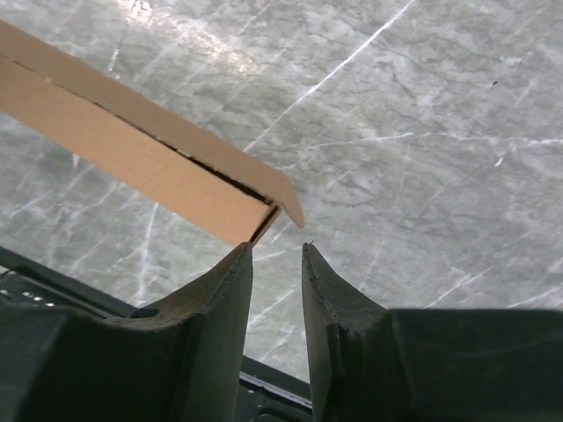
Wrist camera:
| the plain brown corrugated cardboard box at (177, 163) distance (gripper tips) (millimetres) | 68 |
